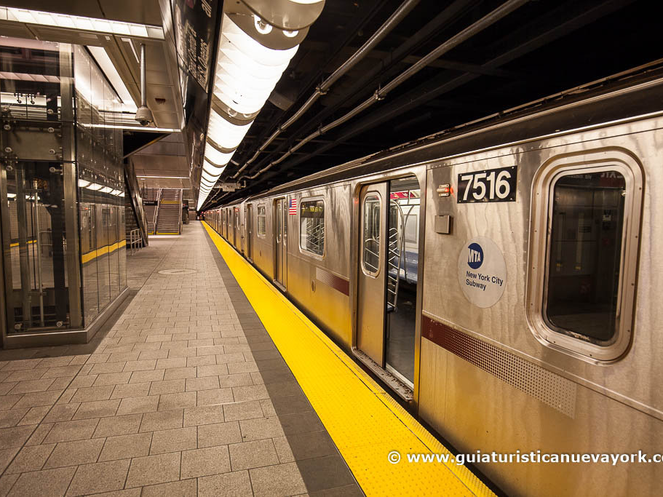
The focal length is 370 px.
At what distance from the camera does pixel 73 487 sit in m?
2.23

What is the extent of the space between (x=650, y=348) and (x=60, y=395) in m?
4.24

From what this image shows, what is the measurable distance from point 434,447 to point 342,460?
2.05ft

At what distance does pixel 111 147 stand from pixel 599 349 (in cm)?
741

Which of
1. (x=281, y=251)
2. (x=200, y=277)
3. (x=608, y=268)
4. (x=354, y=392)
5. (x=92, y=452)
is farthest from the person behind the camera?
(x=200, y=277)

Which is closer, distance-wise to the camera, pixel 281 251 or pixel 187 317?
pixel 187 317

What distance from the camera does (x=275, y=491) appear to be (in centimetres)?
223

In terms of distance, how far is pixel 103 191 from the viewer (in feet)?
20.0

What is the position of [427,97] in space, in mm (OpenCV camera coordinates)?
(1046, -1643, 4087)

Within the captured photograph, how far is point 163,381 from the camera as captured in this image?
3.68 m

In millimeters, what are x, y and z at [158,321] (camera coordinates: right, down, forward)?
(-2692, 1129, 5789)

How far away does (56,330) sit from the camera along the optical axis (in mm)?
4699

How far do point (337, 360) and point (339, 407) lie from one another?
0.95m

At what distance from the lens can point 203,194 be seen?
21.2m

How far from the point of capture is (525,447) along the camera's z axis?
1.99m

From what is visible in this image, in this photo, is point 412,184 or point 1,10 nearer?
point 1,10

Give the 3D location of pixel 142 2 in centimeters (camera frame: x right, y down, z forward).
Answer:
(-174, -226, 342)

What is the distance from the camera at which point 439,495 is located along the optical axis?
212 centimetres

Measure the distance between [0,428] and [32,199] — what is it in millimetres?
2914

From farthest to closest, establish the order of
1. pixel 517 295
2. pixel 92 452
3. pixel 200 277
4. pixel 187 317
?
pixel 200 277 > pixel 187 317 > pixel 92 452 > pixel 517 295

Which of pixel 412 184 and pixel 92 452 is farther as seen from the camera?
pixel 412 184

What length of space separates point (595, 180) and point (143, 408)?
11.7 ft

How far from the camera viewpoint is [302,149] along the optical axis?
8.39m
